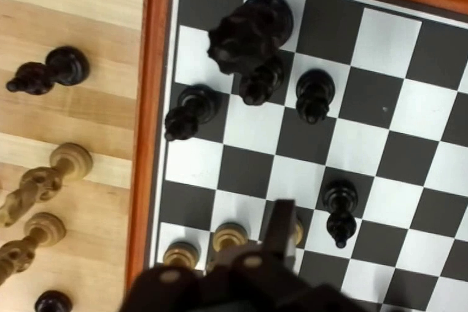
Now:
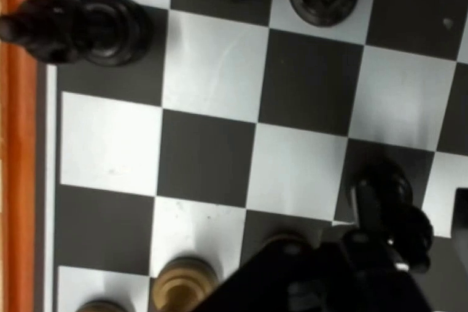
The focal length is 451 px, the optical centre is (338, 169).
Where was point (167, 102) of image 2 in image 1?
[226, 141]
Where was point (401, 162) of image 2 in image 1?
[354, 181]
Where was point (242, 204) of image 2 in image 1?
[264, 197]
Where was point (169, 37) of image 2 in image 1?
[229, 107]
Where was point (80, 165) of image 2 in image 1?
[177, 171]
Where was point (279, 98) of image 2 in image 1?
[288, 143]
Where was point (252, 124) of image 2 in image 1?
[272, 155]
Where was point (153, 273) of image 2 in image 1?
[212, 230]
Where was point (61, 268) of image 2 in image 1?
[161, 223]
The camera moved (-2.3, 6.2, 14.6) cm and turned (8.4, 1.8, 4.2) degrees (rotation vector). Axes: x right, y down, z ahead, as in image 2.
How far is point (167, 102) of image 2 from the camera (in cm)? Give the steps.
Match in image 1: (226, 141)
Lens distortion: small
With the camera's turn undone = (226, 141) rotated by (-8.4, -1.8, -4.2) degrees = (211, 216)
Disparity in y = 216 - 102 = 114 px
Pixels from centre = 216 - 169 = 47 px
Depth = (focal length * move down - pixels from centre * move ahead) / disparity = (451 * 6.2 - 47 * 14.6) / 114 = (2796.2 - 686.2) / 114 = 2110 / 114 = 18.5 cm
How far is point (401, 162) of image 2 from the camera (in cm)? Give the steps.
Match in image 1: (354, 181)
Lens distortion: small
With the camera's turn undone = (354, 181) rotated by (-8.4, -1.8, -4.2) degrees = (343, 247)
Disparity in y = 247 - 162 = 85 px
Pixels from centre = 247 - 169 = 78 px
Depth = (focal length * move down - pixels from centre * move ahead) / disparity = (451 * 6.2 - 78 * 14.6) / 85 = (2796.2 - 1138.8) / 85 = 1657.4 / 85 = 19.5 cm
